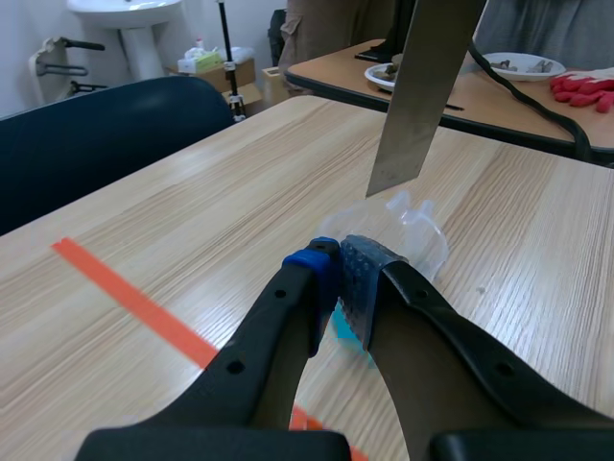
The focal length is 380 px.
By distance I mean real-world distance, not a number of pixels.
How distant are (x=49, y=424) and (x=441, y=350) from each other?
1.000ft

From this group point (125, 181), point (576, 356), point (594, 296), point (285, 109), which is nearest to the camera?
point (576, 356)

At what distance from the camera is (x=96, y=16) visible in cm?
192.8

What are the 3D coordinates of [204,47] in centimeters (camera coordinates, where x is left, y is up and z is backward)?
(64.1, 116.8, -229.1)

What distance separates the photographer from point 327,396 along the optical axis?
10.80 inches

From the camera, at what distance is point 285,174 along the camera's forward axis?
521 millimetres

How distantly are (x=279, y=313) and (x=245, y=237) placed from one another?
1.146ft

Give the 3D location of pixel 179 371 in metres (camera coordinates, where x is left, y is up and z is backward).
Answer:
(0.101, -0.103, -0.292)

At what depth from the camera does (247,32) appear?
2.375m

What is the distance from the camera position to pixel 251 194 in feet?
1.586

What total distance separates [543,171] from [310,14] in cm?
90.6

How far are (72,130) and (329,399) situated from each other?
1.692 feet

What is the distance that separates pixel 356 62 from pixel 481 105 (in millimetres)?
345

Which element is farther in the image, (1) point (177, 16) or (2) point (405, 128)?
(1) point (177, 16)

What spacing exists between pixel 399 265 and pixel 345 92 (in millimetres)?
742

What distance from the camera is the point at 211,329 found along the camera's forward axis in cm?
32.2

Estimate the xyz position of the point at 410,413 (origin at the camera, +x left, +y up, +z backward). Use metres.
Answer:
(-0.021, -0.037, -0.079)

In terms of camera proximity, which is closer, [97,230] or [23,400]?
[23,400]

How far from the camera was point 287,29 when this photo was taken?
1.184 metres

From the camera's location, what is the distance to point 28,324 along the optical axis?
0.329 metres

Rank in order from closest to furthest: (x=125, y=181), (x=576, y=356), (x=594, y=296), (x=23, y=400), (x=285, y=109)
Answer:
(x=23, y=400)
(x=576, y=356)
(x=594, y=296)
(x=125, y=181)
(x=285, y=109)

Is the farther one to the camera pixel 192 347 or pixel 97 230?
pixel 97 230

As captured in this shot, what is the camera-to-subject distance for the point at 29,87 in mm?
1869
